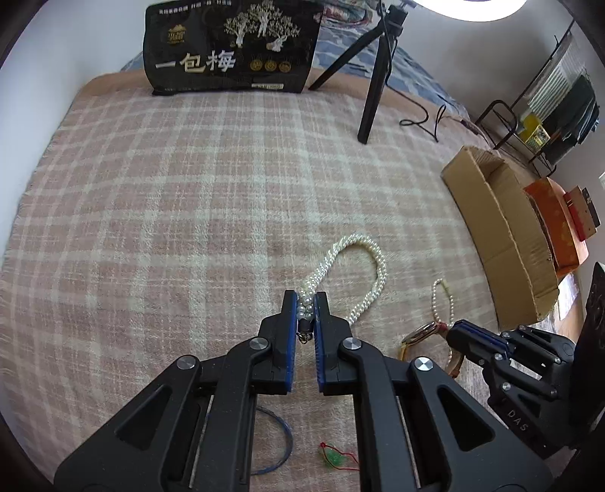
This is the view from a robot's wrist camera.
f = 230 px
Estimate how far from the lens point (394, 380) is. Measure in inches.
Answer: 2.5 in.
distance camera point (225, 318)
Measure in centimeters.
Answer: 15.5 cm.
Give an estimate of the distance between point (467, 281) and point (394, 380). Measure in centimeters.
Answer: 22.8 cm.
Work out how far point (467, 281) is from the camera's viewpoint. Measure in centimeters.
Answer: 22.4 cm.
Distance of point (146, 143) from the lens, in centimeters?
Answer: 20.2 cm.
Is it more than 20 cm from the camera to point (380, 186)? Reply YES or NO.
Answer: YES.
